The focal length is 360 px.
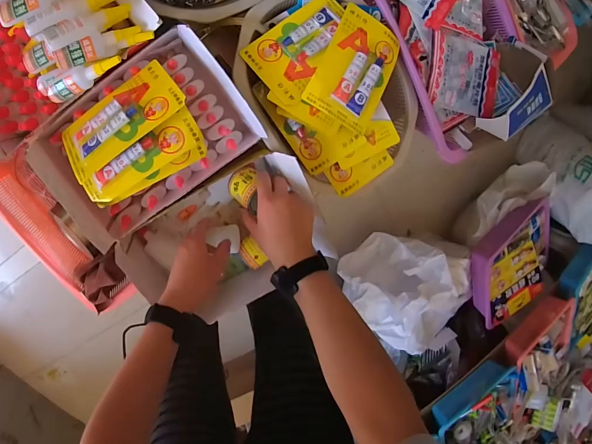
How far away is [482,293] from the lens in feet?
3.56

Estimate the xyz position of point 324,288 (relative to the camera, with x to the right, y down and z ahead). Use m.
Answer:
(0.034, 0.075, 0.404)

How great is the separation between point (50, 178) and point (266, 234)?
0.29m

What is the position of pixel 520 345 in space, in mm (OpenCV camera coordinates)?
(818, 417, 1026)

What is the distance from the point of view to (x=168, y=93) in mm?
376

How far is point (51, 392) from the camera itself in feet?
3.46

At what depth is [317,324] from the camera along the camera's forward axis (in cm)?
39.0

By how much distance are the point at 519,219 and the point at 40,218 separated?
1.45 meters

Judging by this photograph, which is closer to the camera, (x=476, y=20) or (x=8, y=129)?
(x=8, y=129)

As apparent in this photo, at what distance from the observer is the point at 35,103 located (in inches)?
14.92

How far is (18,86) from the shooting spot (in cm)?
33.9

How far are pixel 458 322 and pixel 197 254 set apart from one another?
1293 millimetres

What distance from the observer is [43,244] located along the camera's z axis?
624 mm

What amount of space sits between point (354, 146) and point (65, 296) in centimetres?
110.9

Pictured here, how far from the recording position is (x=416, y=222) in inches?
52.08

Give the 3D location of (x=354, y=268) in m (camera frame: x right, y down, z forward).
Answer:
(0.190, 0.144, 1.130)

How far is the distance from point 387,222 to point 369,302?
0.33 metres

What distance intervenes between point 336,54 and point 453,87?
24.5 cm

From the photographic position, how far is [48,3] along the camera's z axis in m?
0.25
